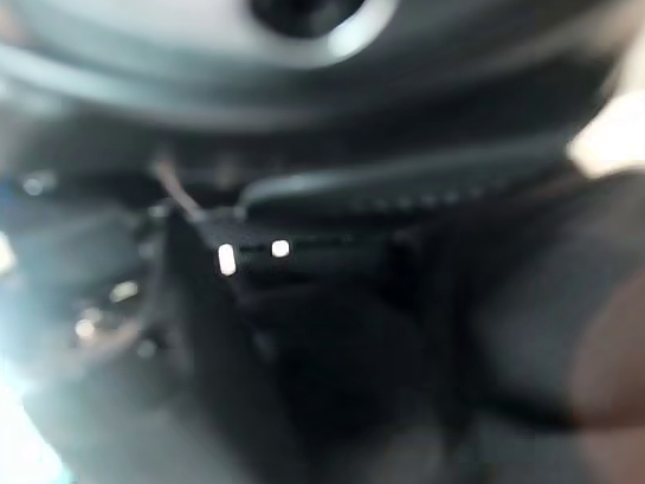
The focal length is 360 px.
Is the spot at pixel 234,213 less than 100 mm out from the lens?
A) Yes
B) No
A) Yes
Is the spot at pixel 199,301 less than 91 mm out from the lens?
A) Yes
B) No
A) Yes
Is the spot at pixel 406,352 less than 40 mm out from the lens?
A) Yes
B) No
B) No
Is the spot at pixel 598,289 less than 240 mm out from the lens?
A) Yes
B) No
A) Yes
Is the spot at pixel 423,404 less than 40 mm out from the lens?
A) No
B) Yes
A) No
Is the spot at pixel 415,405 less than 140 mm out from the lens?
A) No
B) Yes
B) Yes
